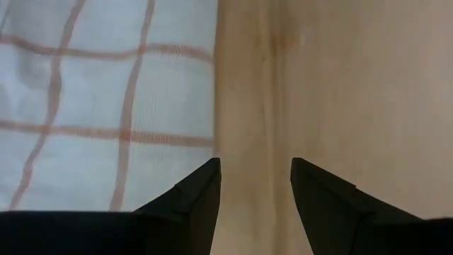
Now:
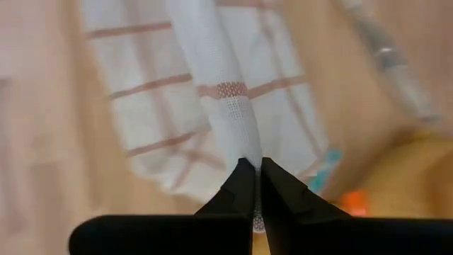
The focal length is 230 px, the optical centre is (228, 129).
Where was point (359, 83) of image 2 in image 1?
out of view
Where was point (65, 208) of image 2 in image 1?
out of view
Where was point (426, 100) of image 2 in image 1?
out of view
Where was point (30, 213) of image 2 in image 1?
out of view
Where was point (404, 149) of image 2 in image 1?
out of view
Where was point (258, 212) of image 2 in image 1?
on the gripper
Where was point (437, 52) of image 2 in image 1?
out of view
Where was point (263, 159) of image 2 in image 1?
on the gripper
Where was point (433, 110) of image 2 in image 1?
out of view
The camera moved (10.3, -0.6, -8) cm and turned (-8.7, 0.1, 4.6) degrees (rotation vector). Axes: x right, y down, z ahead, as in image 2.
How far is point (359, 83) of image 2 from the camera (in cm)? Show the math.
Same point in image 1: out of view, so can't triangulate
Depth by eye ≈ 22.9 cm
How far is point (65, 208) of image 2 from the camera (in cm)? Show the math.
Same point in image 1: out of view, so can't triangulate
Depth by eye ≈ 26.1 cm
